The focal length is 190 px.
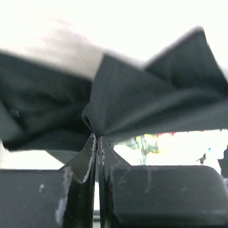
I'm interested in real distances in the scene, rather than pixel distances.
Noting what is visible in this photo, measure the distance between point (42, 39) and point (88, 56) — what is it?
60 millimetres

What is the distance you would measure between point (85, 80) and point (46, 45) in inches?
2.54

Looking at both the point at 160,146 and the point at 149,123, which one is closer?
the point at 149,123

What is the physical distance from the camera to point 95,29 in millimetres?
231

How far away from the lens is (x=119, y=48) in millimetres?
248

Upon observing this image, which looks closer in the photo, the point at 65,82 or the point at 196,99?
the point at 65,82

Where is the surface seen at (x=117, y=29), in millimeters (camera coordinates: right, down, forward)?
(4, -107, 237)

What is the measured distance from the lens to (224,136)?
298 millimetres

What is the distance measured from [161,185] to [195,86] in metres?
0.289

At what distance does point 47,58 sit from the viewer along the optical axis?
0.759 feet

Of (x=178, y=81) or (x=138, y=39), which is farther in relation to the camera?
(x=178, y=81)

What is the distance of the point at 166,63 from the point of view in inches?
10.58

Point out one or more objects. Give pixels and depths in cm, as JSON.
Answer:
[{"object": "cloth", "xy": [140, 105], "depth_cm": 24.4}]

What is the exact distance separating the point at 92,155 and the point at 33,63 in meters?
0.172

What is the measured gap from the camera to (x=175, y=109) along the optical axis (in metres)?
0.265

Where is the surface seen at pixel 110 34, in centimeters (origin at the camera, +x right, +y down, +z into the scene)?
(-0.4, -10.2, 23.8)

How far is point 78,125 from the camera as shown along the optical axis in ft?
0.825

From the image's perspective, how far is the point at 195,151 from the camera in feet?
0.983
